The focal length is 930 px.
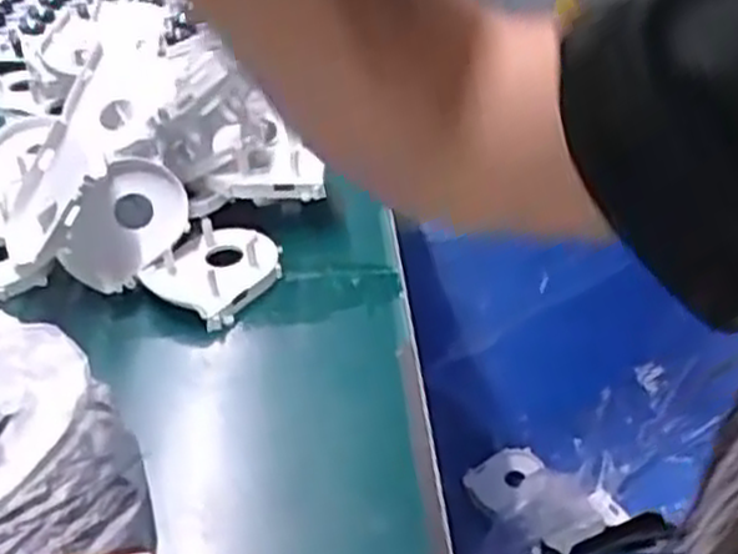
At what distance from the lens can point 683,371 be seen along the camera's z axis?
96.7 cm

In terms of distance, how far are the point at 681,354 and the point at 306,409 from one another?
0.600m

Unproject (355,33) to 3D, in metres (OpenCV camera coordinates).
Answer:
(-0.014, -0.258, 0.988)

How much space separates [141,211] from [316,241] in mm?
109

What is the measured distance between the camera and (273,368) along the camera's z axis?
1.697 ft

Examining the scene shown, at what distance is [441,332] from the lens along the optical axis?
85.5cm

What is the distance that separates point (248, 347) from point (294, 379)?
0.117ft

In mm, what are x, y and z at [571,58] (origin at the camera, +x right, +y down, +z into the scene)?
(68, -73, 308)

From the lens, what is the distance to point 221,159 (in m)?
0.592

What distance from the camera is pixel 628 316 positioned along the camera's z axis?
94.7 cm

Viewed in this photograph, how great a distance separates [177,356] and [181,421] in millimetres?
46

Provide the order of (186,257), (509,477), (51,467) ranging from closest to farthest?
(51,467), (186,257), (509,477)

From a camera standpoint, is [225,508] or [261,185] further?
[261,185]

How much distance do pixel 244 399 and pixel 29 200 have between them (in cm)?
18.9

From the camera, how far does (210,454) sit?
474mm

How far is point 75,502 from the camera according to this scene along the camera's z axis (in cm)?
40.7

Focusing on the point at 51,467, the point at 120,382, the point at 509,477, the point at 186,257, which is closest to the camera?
the point at 51,467

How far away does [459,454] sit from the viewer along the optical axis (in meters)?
0.944

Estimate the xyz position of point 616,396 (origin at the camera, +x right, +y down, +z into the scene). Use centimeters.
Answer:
(26.7, 12.9, 99.7)

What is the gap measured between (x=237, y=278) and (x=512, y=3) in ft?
2.312

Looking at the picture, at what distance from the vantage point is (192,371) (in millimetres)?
516

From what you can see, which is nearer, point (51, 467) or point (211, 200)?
point (51, 467)

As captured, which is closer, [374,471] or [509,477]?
[374,471]
